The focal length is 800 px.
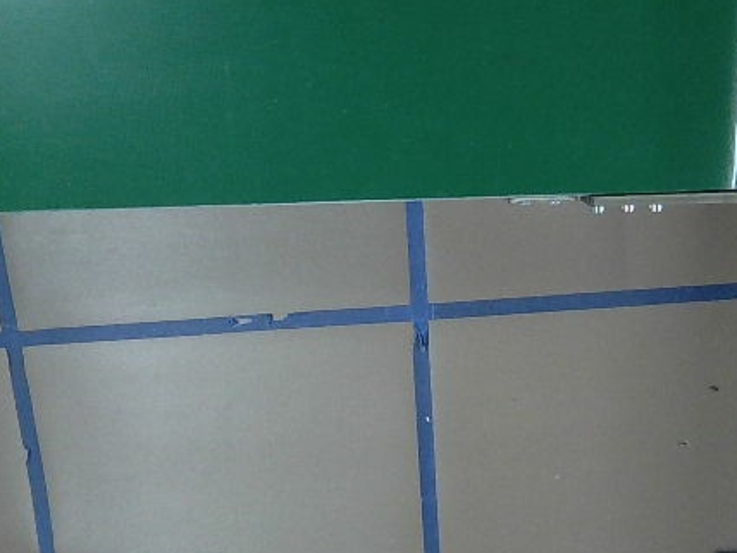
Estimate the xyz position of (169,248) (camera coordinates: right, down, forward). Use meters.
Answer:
(-0.116, -0.016, 0.475)

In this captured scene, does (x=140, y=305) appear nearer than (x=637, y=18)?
No

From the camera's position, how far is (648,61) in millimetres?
370

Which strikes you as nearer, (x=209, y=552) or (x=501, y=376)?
(x=501, y=376)

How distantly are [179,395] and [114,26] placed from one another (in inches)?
8.72

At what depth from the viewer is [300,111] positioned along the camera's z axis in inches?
15.11

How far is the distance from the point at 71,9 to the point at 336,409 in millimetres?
263

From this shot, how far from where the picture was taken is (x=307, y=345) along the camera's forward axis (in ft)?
1.589

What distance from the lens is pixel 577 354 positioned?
478mm

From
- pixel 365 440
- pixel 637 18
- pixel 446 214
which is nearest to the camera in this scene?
pixel 637 18

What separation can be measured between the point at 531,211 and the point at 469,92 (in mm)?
106

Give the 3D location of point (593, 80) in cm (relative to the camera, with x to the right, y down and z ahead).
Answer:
(10.6, -9.2, 37.4)

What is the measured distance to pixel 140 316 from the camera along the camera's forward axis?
1.592ft

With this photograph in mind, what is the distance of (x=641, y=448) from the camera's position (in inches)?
19.29

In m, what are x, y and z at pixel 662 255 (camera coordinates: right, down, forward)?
(0.172, -0.012, 0.462)

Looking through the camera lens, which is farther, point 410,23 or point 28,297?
point 28,297

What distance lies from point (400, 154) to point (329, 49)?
0.059 meters

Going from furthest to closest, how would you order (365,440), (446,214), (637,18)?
(365,440) → (446,214) → (637,18)

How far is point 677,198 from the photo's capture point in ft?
1.261

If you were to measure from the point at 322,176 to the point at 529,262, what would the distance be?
0.145 meters

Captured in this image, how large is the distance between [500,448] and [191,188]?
0.246 meters

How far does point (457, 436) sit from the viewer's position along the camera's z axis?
49.4 centimetres

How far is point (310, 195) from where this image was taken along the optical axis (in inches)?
15.41
